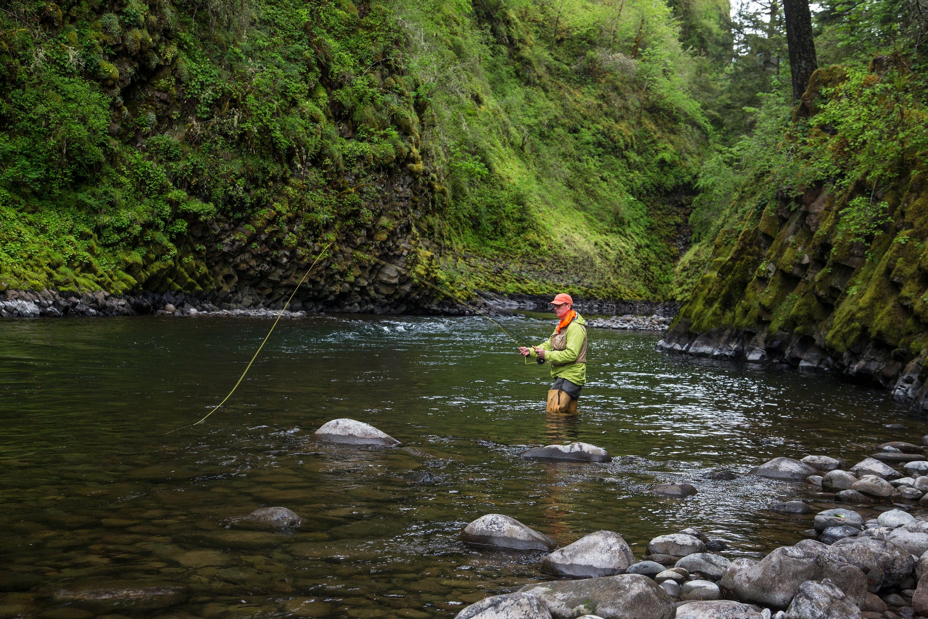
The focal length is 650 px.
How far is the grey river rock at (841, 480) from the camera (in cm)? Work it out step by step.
Edges: (821, 487), (857, 478)
Actual size ≈ 31.4 cm
Apparent size = sqrt((857 - 821)^2 + (487 - 478)^2) = 37 px
Depth = focal length * actual size / apparent size = 650 * 31.4 / 37 = 551.6 cm
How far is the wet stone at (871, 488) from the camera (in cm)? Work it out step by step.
Edges: (857, 480), (893, 495)
Actual size ≈ 32.0 cm
Apparent size = sqrt((893 - 857)^2 + (495 - 480)^2) = 39 px
Depth = focal length * actual size / apparent size = 650 * 32.0 / 39 = 533.3 cm
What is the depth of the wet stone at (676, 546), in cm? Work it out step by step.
Edges: (648, 544), (707, 549)
Actual size ≈ 36.2 cm
Apparent size = sqrt((707 - 648)^2 + (549 - 544)^2) = 59 px
Depth = focal length * actual size / apparent size = 650 * 36.2 / 59 = 398.8 cm
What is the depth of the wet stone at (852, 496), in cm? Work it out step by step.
Edges: (835, 494), (874, 500)
Actual size ≈ 31.7 cm
Apparent size = sqrt((874 - 835)^2 + (500 - 494)^2) = 39 px
Depth = focal length * actual size / apparent size = 650 * 31.7 / 39 = 528.3 cm
